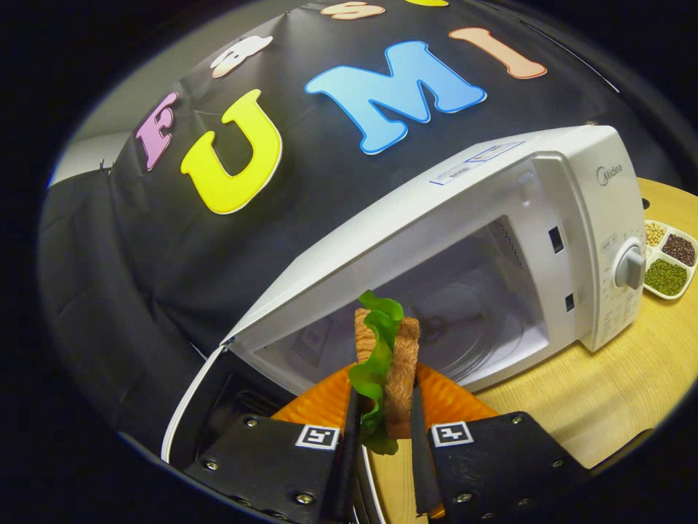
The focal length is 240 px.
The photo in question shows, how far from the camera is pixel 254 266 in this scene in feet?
1.766

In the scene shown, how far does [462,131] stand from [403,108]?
5.11 inches

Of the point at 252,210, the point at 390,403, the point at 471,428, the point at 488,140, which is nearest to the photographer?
the point at 471,428

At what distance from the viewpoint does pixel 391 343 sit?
120 millimetres

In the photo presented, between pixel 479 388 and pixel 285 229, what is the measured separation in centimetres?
47.5

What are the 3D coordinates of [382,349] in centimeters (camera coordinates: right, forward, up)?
(1.7, 11.5, -5.3)

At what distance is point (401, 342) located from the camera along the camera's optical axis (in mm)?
121

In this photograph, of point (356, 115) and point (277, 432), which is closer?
point (277, 432)

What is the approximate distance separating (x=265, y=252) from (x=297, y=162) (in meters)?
0.235

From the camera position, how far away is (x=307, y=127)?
0.416m

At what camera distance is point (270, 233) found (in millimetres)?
502

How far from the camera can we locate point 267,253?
519 mm

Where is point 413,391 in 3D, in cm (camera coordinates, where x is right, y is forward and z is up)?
(3.1, 9.9, -7.5)

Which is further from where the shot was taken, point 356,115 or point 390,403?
point 356,115

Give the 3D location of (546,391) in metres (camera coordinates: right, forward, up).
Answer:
(0.184, 0.130, -0.143)

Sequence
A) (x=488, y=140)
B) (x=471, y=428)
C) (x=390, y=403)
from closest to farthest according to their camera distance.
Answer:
(x=471, y=428)
(x=390, y=403)
(x=488, y=140)

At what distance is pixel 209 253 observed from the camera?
0.550m

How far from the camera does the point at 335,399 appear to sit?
0.096 m

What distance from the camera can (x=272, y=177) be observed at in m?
0.462

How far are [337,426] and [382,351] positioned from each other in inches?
2.06

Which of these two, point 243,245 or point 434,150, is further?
point 243,245

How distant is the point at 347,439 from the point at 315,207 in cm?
45.5

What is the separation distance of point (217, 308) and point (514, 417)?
720 millimetres
